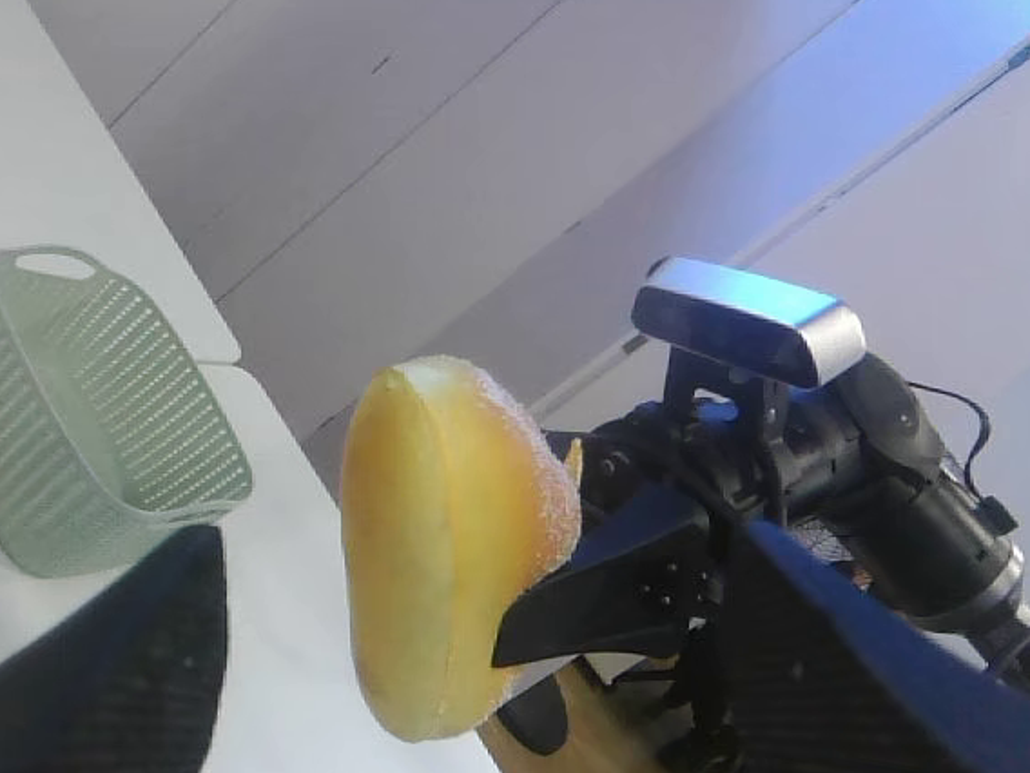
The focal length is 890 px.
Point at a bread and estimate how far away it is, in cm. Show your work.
Position in the image: (461, 507)
Opposite edges: (453, 358), (471, 726)
Span in the image = √((471 − 453)² + (726 − 358)²) = 368 px
True span ≈ 11.2 cm
Distance from the camera = focal length × true span ÷ span in the image = 890 × 11.2 ÷ 368 = 27.1 cm
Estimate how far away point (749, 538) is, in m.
0.11
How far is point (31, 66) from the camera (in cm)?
98.3
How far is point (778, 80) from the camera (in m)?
1.62
